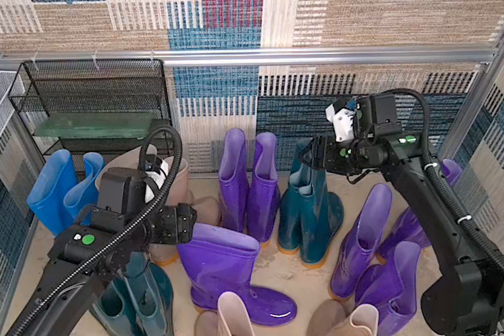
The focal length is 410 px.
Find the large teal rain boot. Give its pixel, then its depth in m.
(155, 313), 0.664 m
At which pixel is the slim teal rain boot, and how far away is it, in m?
(118, 315), 0.664 m
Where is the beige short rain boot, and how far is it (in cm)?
(226, 334), 63.9 cm
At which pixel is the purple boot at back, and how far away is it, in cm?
(264, 196), 88.2 cm
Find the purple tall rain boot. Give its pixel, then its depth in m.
(234, 182), 0.864 m
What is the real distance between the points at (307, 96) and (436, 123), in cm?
38.8
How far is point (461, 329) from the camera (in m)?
0.557
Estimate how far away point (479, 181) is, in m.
1.082
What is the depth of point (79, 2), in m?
0.869
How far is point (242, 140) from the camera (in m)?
0.942
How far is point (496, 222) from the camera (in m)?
1.017
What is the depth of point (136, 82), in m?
1.034
